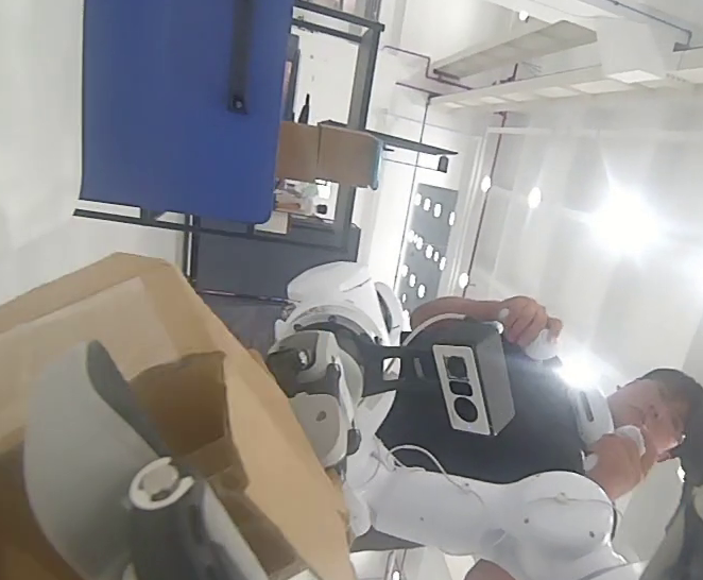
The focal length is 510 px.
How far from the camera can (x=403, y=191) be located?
7.49 metres

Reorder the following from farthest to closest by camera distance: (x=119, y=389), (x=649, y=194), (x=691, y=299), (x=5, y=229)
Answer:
(x=649, y=194) → (x=691, y=299) → (x=5, y=229) → (x=119, y=389)

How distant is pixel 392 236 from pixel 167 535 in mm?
7562

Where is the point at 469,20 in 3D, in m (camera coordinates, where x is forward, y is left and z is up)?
(6.929, -1.571, 3.586)

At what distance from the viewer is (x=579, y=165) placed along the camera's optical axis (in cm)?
650.0

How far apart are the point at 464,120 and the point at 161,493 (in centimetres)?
840.4

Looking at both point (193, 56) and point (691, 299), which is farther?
point (691, 299)

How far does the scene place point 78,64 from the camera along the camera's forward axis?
0.55 metres

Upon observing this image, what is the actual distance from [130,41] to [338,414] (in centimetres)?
55.0

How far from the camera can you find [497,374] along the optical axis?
11.42 inches

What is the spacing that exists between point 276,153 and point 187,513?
0.67 metres

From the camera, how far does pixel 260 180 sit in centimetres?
71.3

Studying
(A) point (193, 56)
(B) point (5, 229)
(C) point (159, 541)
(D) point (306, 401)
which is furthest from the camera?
(A) point (193, 56)

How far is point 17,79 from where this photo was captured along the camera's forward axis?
43.1cm

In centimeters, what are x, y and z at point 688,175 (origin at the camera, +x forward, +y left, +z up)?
(517.3, -369.6, 130.7)

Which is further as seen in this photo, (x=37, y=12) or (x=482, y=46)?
(x=482, y=46)

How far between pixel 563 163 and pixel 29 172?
7164 mm

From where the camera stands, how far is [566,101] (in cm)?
666.9

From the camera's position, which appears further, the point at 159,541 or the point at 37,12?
the point at 37,12

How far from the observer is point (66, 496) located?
0.277 ft

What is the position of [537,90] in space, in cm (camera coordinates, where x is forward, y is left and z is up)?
(654.5, -240.2, 260.1)

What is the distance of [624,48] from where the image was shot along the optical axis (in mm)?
5374

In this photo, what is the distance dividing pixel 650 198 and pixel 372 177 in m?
5.92
